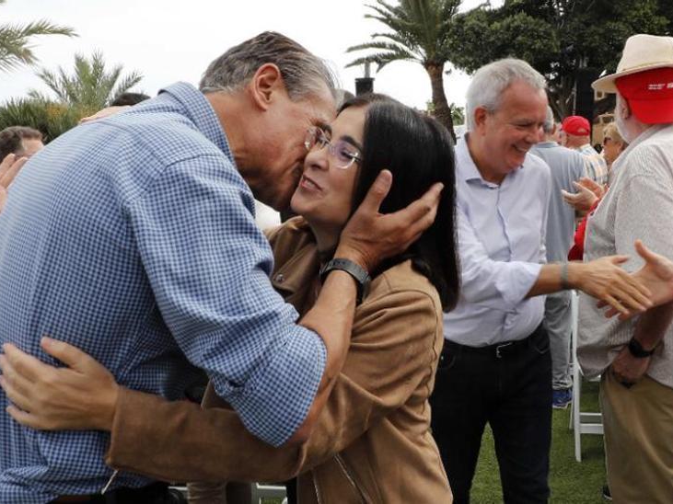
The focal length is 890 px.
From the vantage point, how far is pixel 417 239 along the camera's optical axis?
6.71ft

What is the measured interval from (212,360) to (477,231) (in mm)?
2317

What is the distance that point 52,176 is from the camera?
1559 millimetres

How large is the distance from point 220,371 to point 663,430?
2491mm

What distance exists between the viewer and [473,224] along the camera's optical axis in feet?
11.9

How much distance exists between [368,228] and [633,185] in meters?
1.82

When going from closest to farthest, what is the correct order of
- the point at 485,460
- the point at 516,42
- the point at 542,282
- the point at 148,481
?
the point at 148,481
the point at 542,282
the point at 485,460
the point at 516,42

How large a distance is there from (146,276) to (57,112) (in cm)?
2509

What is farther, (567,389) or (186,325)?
(567,389)

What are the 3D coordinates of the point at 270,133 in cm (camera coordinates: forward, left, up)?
(190, 14, 25)

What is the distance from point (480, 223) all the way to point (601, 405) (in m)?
0.88

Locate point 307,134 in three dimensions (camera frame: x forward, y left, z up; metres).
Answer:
(1.98, 0.06, 0.26)

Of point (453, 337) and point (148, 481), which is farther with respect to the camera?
point (453, 337)

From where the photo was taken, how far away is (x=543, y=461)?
354cm

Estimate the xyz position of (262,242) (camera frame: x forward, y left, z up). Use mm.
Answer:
(1504, 125, 16)

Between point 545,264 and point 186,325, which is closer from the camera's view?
point 186,325

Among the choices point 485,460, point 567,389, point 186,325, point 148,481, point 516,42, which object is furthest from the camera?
point 516,42

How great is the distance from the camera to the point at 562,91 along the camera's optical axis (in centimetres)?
3867

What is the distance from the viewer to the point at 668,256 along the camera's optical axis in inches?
129

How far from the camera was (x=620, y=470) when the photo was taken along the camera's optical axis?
3493mm

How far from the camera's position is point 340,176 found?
6.65 feet

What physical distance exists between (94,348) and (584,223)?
3.32m

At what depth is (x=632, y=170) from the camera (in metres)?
3.40
